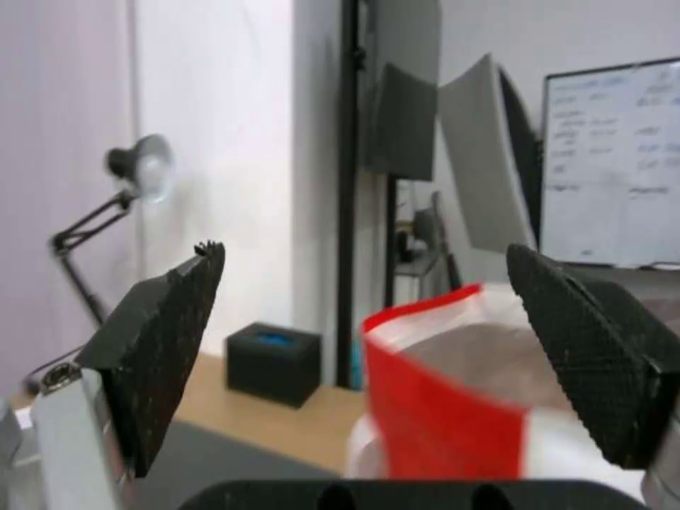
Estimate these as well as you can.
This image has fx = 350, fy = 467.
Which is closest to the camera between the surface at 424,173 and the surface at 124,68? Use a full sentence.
Of the surface at 424,173 and the surface at 124,68, nearest the camera position is the surface at 124,68.

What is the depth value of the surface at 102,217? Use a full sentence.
The camera is separated from the surface at 102,217 by 1083 mm.

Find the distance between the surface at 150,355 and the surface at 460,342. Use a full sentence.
The estimated distance from the surface at 460,342 to the surface at 150,355 is 298 mm.

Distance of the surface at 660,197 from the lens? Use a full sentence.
In camera coordinates, the surface at 660,197 has a depth of 2156 mm.

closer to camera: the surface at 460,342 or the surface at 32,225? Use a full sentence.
Looking at the surface at 460,342 and the surface at 32,225, what sits nearer the lens is the surface at 460,342.

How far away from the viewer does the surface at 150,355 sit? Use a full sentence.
Measured from the camera, the surface at 150,355 is 83 mm away.

